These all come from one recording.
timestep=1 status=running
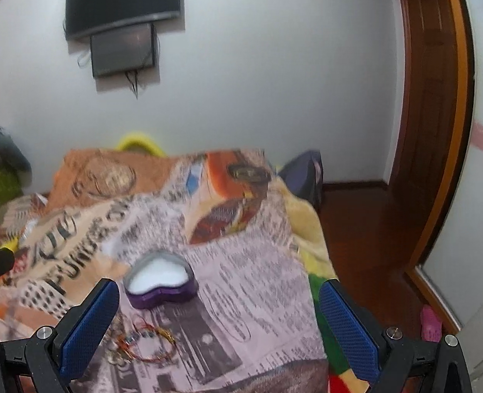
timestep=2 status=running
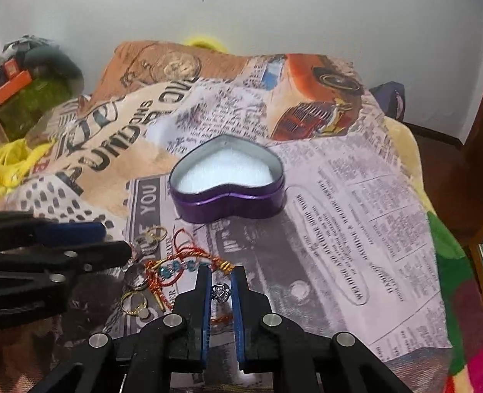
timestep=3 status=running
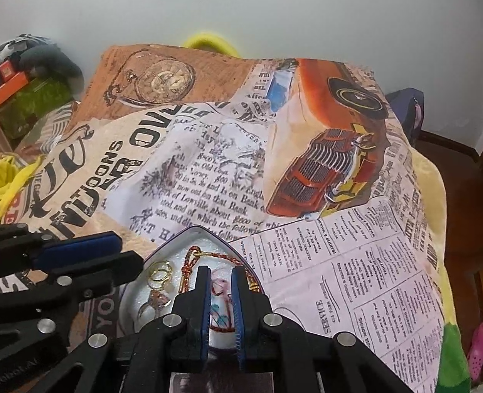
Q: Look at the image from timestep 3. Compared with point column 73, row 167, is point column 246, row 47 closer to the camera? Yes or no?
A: No
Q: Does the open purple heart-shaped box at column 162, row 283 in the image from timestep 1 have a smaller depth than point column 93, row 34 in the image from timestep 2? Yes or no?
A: Yes
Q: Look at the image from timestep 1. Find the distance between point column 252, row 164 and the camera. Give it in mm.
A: 813 mm
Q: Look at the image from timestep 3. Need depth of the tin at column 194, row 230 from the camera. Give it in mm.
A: 179 mm
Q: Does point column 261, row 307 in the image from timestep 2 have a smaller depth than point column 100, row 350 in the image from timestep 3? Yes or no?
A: No
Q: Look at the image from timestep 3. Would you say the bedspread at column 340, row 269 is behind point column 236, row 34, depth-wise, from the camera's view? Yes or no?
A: No
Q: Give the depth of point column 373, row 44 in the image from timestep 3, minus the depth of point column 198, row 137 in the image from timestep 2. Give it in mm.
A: 651 mm
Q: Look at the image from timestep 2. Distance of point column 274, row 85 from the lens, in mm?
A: 558 mm
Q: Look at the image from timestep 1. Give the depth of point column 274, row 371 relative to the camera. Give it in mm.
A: 194 mm
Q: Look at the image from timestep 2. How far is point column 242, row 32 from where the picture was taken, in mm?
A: 1119 mm
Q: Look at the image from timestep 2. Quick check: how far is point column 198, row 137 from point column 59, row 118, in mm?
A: 964 mm
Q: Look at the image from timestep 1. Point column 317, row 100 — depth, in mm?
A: 1530 mm
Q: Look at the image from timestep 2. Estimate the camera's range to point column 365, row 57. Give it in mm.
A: 1124 mm
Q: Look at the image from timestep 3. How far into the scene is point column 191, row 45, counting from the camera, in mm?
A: 1088 mm
